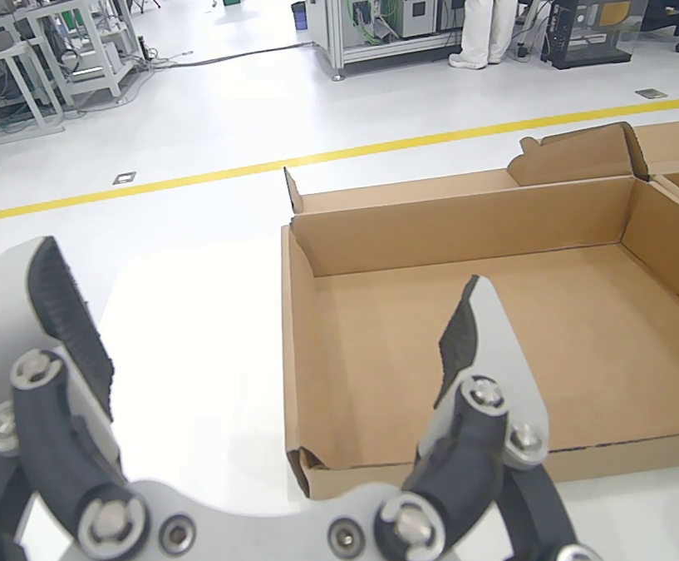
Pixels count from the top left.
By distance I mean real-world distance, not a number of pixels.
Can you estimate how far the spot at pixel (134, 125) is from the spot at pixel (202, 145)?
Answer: 0.83 m.
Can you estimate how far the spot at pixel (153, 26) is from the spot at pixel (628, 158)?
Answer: 6.01 m.
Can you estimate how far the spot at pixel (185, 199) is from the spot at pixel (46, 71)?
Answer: 2.66 m.
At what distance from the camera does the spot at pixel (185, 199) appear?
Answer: 1.94 m.
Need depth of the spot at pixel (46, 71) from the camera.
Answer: 3.08 m.
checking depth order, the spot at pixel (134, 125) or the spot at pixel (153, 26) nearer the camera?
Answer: The spot at pixel (134, 125).
